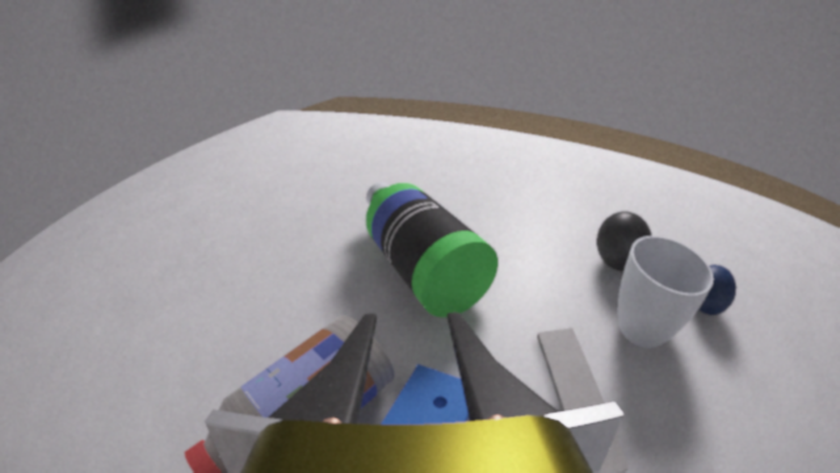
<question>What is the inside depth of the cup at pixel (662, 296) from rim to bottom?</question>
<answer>6.0 centimeters.</answer>
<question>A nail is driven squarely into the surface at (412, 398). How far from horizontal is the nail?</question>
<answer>90 deg.</answer>
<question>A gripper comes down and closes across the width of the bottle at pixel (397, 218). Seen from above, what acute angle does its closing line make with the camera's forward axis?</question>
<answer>62 deg.</answer>
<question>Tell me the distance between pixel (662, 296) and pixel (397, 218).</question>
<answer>20.3 centimeters.</answer>
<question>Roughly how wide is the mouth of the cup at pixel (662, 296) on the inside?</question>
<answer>6.4 centimeters.</answer>
